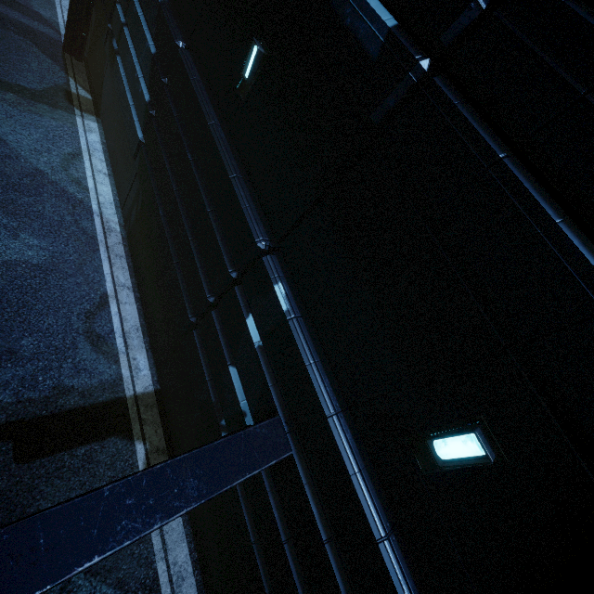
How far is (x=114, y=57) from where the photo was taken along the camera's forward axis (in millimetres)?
10336

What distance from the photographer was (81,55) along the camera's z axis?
13266mm

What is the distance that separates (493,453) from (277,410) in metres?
2.94

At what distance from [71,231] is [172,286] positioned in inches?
183

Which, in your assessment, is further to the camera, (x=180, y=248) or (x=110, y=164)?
(x=110, y=164)

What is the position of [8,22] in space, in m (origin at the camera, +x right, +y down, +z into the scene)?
(-11.61, -11.05, 11.97)

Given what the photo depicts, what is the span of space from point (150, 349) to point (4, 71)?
11588 millimetres

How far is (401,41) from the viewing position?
3.29 m

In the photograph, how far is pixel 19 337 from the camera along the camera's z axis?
279 inches

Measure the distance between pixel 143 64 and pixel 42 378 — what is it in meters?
8.85

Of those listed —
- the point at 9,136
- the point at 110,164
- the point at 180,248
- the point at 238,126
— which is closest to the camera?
the point at 238,126

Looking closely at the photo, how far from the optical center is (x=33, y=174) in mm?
9391

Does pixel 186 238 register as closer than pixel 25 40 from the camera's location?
Yes

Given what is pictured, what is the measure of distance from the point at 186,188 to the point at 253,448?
5665 millimetres

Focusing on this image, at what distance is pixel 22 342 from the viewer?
7.08 meters

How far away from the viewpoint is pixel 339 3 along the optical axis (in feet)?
12.7

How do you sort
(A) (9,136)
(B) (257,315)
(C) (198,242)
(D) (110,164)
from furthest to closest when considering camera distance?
(D) (110,164) > (A) (9,136) > (C) (198,242) > (B) (257,315)

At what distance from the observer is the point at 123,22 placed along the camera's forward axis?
976cm

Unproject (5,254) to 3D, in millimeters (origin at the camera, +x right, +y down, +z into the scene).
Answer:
(-7640, -1105, 7773)

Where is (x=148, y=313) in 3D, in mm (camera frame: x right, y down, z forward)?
(-4538, 495, 9047)

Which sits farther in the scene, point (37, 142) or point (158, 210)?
point (37, 142)

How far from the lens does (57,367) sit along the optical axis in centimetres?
726

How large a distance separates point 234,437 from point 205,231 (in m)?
4.10
